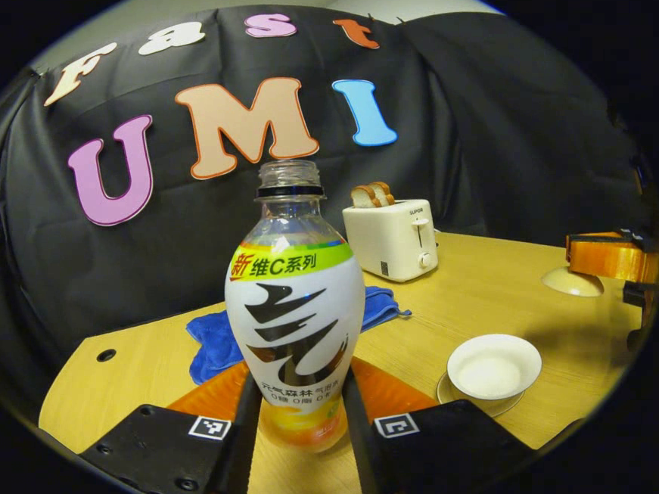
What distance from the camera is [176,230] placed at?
0.603 metres

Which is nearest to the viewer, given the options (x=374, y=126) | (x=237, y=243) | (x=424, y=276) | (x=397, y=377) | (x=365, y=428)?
(x=365, y=428)

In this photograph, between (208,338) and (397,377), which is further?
(208,338)

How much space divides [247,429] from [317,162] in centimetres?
79.0

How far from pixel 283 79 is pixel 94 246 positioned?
2.925ft

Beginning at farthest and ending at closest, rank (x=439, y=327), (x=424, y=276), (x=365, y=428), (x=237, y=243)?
(x=237, y=243) → (x=424, y=276) → (x=439, y=327) → (x=365, y=428)

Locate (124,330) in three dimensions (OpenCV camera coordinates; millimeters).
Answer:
(-527, 250, 426)

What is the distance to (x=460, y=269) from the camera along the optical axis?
514 millimetres

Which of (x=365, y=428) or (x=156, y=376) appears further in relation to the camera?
(x=156, y=376)

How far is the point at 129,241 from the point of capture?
0.545m

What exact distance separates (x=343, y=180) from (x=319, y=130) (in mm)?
213

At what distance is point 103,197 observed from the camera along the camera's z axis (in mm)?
485

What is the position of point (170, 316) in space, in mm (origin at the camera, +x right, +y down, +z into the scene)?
(-508, 257, 632)

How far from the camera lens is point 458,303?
0.377 metres

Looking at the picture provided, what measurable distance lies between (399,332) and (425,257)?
0.229 m

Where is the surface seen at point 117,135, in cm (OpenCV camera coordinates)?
(-64.5, -41.5, 45.8)

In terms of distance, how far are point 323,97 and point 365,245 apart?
61.8 cm

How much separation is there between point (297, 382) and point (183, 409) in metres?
0.051

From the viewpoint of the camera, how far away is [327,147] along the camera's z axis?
0.756 m

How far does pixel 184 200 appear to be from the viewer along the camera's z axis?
597 mm

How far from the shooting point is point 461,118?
3.043 feet

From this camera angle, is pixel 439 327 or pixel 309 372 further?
pixel 439 327

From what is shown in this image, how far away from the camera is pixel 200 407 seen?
68mm
